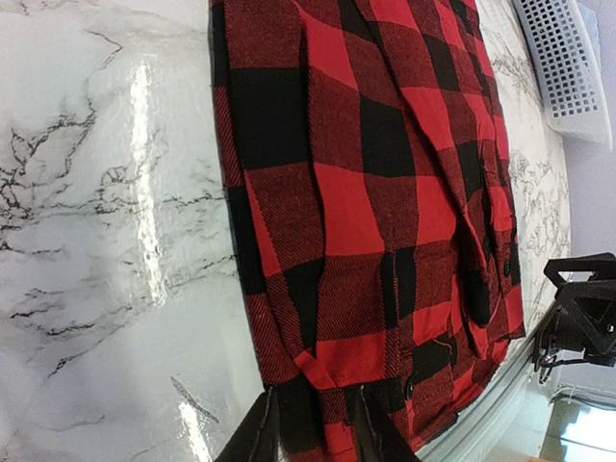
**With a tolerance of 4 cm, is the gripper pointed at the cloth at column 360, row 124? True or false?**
False

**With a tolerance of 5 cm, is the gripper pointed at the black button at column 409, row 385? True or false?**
False

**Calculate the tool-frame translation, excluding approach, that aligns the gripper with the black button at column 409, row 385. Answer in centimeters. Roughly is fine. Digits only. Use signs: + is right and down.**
(5, 5)

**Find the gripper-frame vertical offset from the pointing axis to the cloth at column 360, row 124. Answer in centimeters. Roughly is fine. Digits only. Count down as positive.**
-8

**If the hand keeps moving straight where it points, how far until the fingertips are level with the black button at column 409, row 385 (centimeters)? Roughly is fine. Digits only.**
5

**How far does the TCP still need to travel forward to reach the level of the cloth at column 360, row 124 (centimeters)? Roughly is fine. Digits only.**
8

